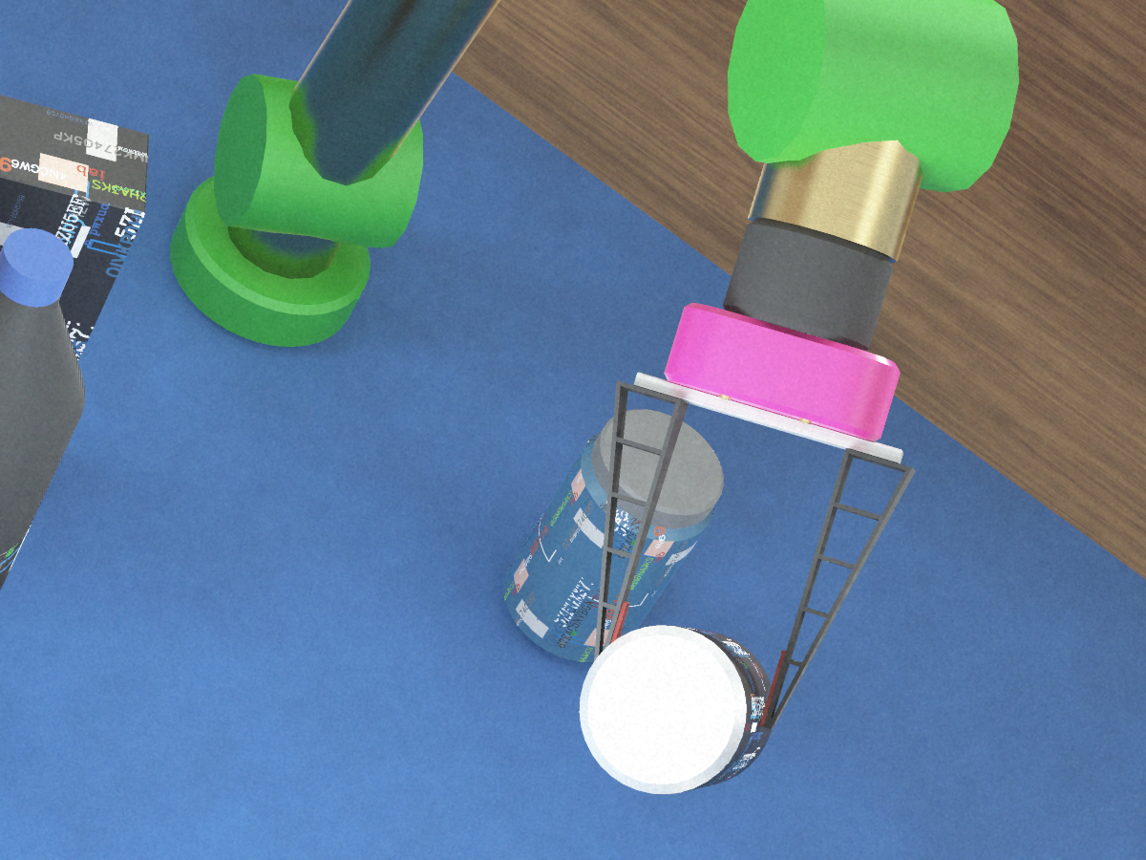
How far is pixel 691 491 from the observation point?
176.4 cm

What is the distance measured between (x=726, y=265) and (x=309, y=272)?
1.426 feet

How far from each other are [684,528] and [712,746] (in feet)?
1.431

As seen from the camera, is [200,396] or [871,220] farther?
[200,396]

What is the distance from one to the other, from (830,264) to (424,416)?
1.879 ft

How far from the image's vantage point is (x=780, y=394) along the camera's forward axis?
54.25 inches

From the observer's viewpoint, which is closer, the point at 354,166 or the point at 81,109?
the point at 354,166

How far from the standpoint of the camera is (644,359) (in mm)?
2017

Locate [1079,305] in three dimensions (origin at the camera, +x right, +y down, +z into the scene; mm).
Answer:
(316, -78, 2138)

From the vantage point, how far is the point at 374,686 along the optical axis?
1.772 metres

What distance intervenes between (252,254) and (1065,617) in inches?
20.75

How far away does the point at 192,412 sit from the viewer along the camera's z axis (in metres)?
1.845

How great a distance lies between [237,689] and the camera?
5.690ft

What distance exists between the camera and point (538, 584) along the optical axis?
1.810 metres

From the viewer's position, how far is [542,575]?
1805mm

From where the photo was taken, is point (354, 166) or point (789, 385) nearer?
point (789, 385)

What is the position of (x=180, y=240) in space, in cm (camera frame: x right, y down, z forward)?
(-21.6, -10.5, 189.5)
